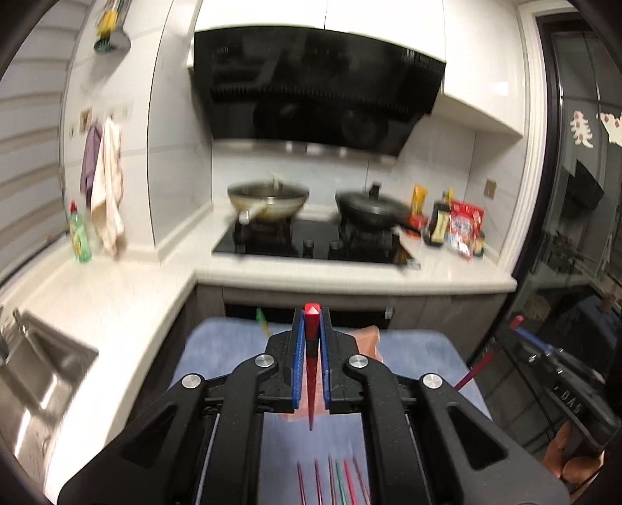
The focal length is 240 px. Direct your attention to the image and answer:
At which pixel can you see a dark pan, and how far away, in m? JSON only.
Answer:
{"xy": [373, 208], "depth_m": 0.822}

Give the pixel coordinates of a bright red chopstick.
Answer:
(311,373)

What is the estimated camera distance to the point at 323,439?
327 mm

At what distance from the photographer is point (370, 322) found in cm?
81.7

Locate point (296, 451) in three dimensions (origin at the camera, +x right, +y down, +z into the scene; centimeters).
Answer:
(-2.7, 33.7, 29.9)

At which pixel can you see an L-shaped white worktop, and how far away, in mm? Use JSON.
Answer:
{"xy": [350, 272], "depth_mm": 756}

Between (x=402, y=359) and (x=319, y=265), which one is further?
(x=319, y=265)

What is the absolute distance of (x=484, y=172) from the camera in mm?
1025

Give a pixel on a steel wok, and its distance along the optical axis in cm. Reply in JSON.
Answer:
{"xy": [268, 200], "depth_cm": 78.5}

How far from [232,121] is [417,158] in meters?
0.942

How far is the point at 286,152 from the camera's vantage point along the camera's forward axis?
108.3 centimetres

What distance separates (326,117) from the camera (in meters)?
0.890

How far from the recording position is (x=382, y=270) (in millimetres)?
786

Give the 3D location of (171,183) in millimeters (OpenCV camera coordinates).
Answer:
(-484, -235, 699)

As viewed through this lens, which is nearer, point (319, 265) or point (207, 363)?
point (207, 363)

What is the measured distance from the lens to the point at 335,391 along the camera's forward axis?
0.217 feet

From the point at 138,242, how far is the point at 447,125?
1524mm

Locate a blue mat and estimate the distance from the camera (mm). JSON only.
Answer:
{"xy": [408, 350], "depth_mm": 545}

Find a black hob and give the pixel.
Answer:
(311, 241)

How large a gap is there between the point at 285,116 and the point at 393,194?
68.6 centimetres

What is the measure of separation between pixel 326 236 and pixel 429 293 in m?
0.479

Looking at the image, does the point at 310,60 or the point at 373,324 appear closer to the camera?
the point at 310,60

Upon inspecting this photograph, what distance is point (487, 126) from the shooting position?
84.0 centimetres
